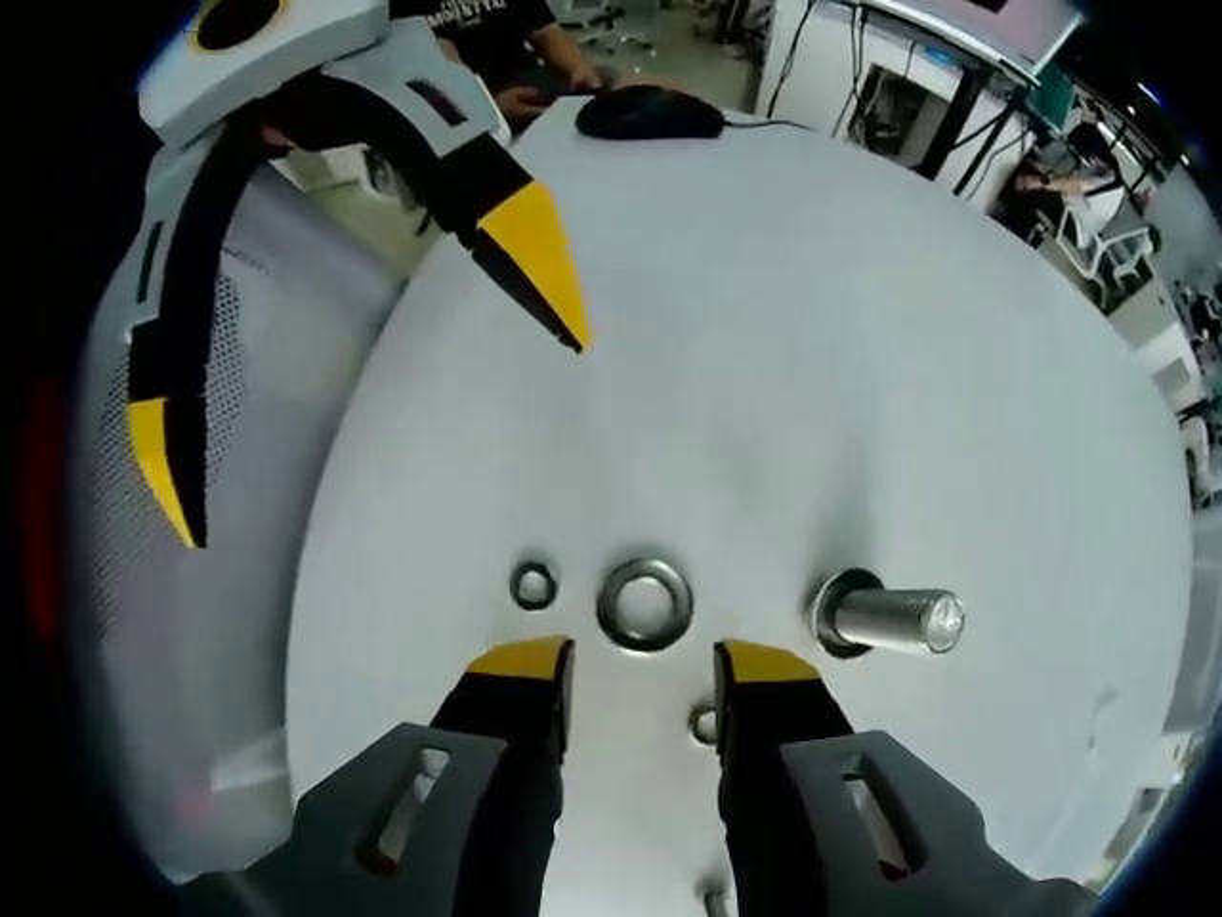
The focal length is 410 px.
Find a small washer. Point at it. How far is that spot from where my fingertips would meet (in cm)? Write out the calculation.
Where the fingertips would meet: at (638, 652), depth ~ 12.5 cm
Small washer: at (652, 568), depth ~ 14.8 cm
Forward = object depth - fingertip depth = 14.8 - 12.5 = 2.3 cm
Right of the fingertips ~ 0.6 cm
Down from the fingertips ~ -2.4 cm
Total distance = sqrt(forward**2 + right**2 + down**2) = sqrt(2.3**2 + 0.6**2 + (-2.4)**2) = 3.4 cm
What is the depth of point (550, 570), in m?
0.149
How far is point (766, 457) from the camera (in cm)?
15.9
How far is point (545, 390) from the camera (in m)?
0.170
